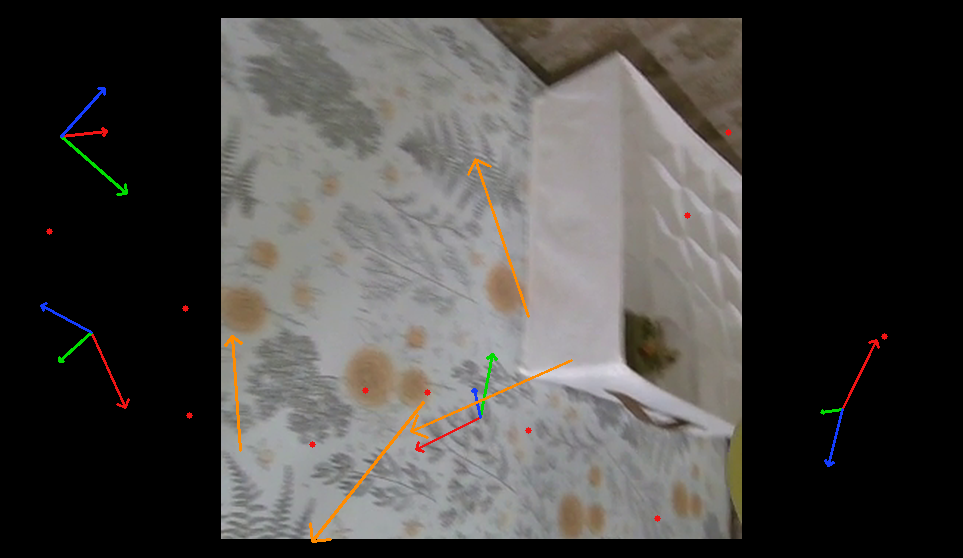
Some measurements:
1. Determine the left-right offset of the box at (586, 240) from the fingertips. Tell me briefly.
Close to 13.7 cm to the right.
